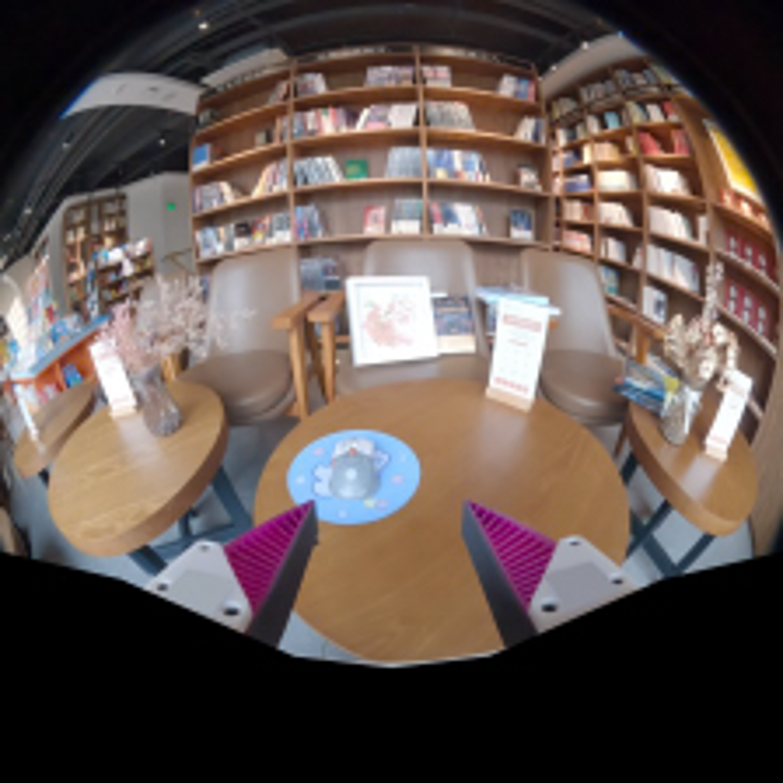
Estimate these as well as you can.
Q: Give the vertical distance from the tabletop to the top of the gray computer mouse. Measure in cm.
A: Approx. 4.5 centimeters.
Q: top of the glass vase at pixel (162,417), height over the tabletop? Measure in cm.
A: Approx. 14.1 centimeters.
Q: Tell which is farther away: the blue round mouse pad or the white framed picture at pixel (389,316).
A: The white framed picture.
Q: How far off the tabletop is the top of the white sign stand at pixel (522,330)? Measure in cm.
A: Approx. 19.9 centimeters.
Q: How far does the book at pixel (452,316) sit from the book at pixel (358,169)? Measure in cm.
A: Approx. 146.2 centimeters.
